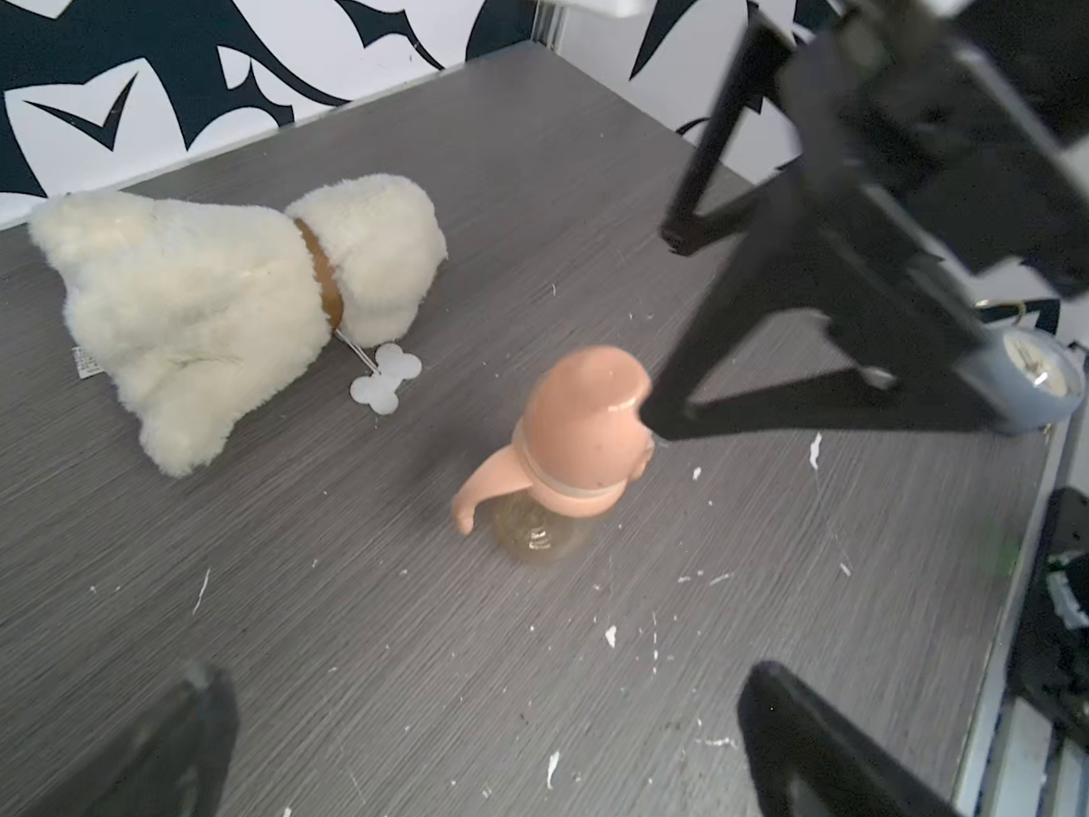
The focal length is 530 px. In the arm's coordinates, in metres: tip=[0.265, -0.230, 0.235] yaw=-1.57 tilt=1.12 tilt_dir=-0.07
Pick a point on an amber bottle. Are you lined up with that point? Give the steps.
Amber bottle: at (537, 539)
Spot straight below the gripper: (412, 776)
Gap right in the picture ≈ 0.071 m
Gap up in the picture ≈ 0.119 m
Picture right, in the arm's axes = (cos(yaw), sin(yaw)) = (cos(-1.57), sin(-1.57)) = (0.001, -1.000)
Picture up, in the arm's axes = (-sin(yaw), cos(yaw)) = (1.000, 0.001)
Move = gap right × picture right + gap up × picture up = 0.071 × (0.001, -1.000) + 0.119 × (1.000, 0.001) = (0.119, -0.071) m
Goal = tip + move = (0.265, -0.230) + (0.119, -0.071) = (0.384, -0.301) m
Distance to move = √(0.119² + (-0.071)²) = 0.139 m
Lined up (within 0.02 m)? 0.139 ≥ 0.02, so no
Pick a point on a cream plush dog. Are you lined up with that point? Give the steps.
Cream plush dog: at (229, 301)
Spot straight below the gripper: (412, 776)
Gap right in the picture ≈ -0.122 m
Gap up in the picture ≈ 0.199 m
Picture right, in the arm's axes = (cos(yaw), sin(yaw)) = (cos(-1.57), sin(-1.57)) = (0.001, -1.000)
Picture up, in the arm's axes = (-sin(yaw), cos(yaw)) = (1.000, 0.001)
Move = gap right × picture right + gap up × picture up = -0.122 × (0.001, -1.000) + 0.199 × (1.000, 0.001) = (0.199, 0.122) m
Goal = tip + move = (0.265, -0.230) + (0.199, 0.122) = (0.464, -0.108) m
Distance to move = √(0.199² + 0.122²) = 0.233 m
Lined up (within 0.02 m)? 0.233 ≥ 0.02, so no
